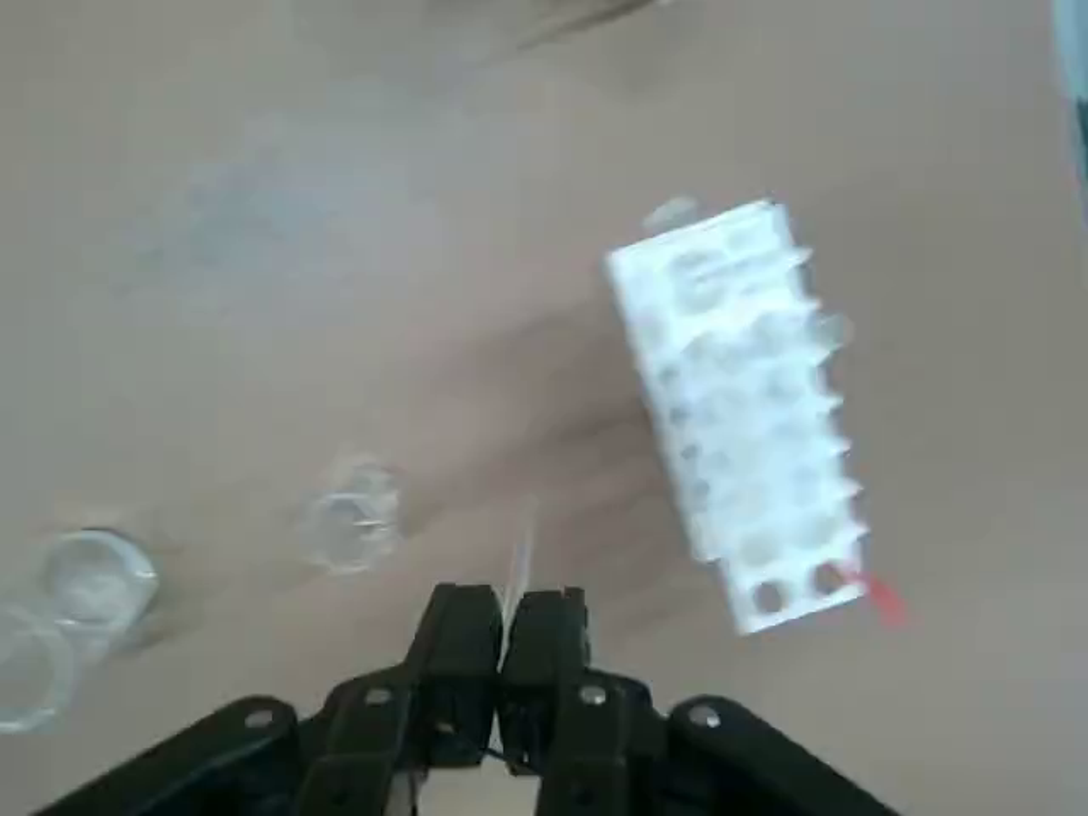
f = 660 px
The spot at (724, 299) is 9.8 cm above the tabletop.
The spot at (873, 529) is 0.0 cm above the tabletop.
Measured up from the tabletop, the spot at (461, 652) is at 31.5 cm.
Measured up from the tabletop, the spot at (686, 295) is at 9.8 cm.
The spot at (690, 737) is 34.0 cm above the tabletop.
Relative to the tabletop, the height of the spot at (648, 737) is 33.5 cm.
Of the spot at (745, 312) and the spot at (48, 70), the spot at (745, 312) is higher.
